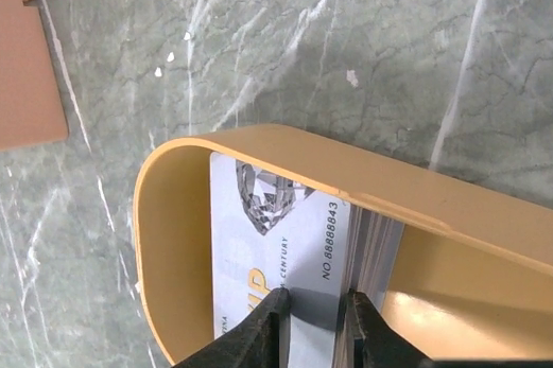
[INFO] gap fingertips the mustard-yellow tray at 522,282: 6.2 cm
